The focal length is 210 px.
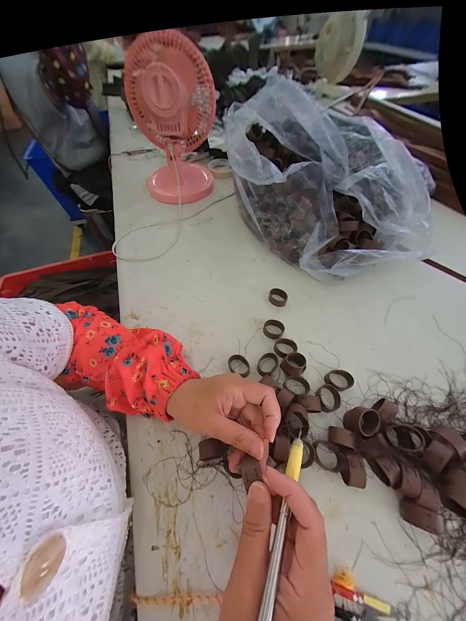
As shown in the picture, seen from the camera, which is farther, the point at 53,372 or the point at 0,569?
the point at 53,372

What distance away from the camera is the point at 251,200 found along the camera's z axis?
16.90 inches

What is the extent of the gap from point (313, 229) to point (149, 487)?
48.1 centimetres

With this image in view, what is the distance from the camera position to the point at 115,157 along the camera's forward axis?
67.3 cm

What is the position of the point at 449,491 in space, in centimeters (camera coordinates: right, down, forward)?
(23.4, 19.6, 22.2)

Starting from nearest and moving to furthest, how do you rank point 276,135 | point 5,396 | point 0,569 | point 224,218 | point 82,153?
point 0,569 < point 5,396 < point 276,135 < point 224,218 < point 82,153

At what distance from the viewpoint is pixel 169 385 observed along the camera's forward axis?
235 millimetres

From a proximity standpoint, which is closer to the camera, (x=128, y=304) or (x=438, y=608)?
(x=438, y=608)

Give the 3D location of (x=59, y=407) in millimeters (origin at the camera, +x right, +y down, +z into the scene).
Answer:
(-174, 97, 205)

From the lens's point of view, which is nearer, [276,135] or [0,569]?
[0,569]

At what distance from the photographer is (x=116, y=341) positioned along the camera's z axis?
11.00 inches

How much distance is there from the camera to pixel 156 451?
0.268 m

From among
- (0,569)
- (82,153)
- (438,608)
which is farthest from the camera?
(82,153)

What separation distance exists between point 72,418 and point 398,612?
369 millimetres

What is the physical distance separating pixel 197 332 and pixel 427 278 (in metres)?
0.460

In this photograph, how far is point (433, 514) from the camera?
0.693 ft

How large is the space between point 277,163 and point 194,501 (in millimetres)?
609

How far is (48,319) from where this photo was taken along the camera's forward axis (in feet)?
0.822

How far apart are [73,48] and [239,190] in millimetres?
528

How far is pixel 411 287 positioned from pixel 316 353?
0.245 metres

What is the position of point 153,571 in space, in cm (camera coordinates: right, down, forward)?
(-8.2, 27.1, 21.2)

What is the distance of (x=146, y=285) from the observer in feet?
1.360

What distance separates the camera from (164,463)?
26.2cm
